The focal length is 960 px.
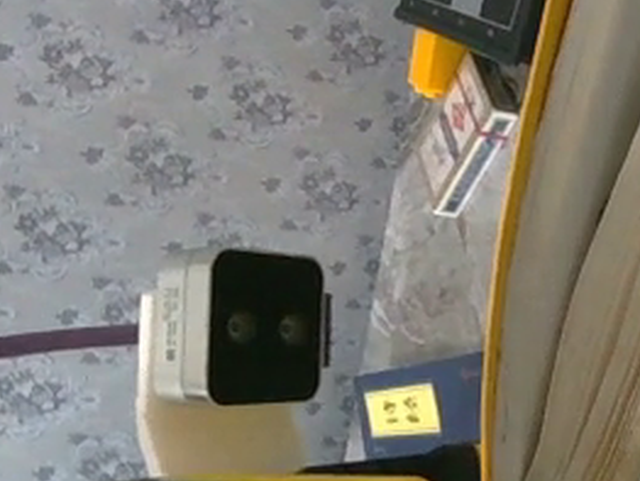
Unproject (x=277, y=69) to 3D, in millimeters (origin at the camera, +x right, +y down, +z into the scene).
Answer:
(-30, -128, 729)

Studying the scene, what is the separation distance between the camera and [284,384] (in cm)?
26.8

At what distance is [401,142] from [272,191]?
11.1 cm

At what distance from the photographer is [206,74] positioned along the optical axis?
71.5cm

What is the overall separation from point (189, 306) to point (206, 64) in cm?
48.2

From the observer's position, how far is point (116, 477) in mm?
741

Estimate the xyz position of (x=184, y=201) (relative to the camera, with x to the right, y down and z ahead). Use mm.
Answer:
(-96, -28, 724)

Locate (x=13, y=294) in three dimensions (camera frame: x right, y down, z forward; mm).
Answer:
(-207, 37, 699)

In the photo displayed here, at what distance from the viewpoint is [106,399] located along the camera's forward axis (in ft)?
2.393

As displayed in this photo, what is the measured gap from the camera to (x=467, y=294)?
592 millimetres

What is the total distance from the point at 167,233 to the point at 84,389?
127 mm

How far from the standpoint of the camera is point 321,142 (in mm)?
748

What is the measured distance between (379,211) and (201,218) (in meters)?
0.140

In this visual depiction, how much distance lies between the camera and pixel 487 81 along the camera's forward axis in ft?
1.880

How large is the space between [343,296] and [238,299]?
0.519 m

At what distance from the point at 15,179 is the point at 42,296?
8.3cm

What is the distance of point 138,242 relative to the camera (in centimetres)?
71.9

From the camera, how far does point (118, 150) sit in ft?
2.314
